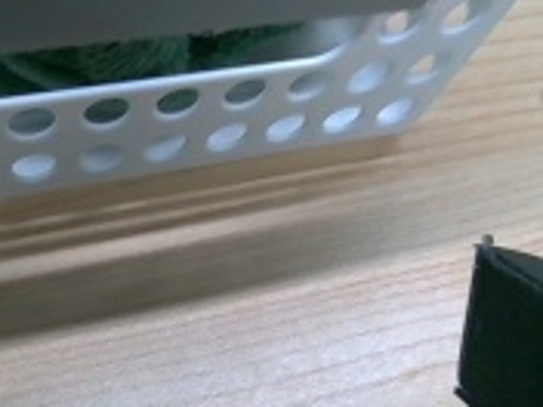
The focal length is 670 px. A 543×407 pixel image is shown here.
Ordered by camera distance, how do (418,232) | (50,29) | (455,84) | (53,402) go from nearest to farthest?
(50,29) → (53,402) → (418,232) → (455,84)

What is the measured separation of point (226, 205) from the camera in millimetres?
159

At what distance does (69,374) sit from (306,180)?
75 mm

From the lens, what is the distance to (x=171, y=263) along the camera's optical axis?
0.146 m

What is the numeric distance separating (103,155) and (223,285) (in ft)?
0.126

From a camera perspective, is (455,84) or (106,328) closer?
(106,328)

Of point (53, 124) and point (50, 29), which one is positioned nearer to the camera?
point (50, 29)

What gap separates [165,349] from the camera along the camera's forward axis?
0.443 feet

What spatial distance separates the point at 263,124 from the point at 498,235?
6.6cm

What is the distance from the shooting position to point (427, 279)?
16.2cm

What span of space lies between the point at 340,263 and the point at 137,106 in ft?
0.199

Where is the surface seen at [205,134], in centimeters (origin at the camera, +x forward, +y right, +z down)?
(14.5, -1.5, -1.5)

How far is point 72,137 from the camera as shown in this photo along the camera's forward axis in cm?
12.8

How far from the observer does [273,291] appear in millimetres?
150

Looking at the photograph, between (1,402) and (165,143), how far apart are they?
6.3cm

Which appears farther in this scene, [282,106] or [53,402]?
[282,106]

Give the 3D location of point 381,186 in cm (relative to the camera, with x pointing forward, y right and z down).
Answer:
(17.4, 2.6, -0.4)

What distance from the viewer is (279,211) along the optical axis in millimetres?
162

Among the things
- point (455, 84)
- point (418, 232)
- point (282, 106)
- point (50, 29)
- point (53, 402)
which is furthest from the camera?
point (455, 84)

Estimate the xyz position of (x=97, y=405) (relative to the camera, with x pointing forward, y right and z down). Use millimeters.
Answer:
(125, -34, 39)

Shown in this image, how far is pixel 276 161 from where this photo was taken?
6.70 inches

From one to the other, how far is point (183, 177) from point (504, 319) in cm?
8.5

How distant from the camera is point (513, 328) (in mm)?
94
